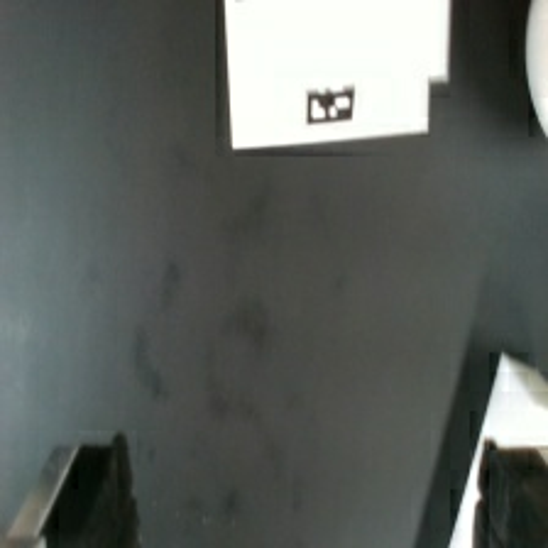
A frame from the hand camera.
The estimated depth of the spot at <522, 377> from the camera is 0.187 meters.
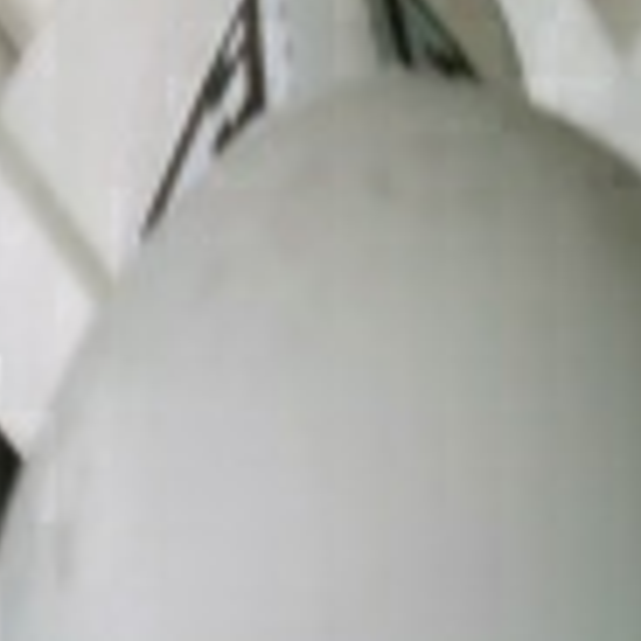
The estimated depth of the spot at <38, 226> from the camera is 0.168 meters.
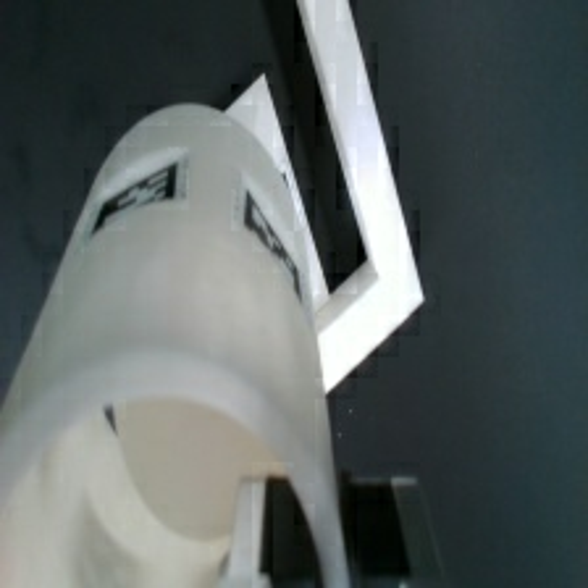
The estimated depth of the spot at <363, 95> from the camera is 0.219 meters.
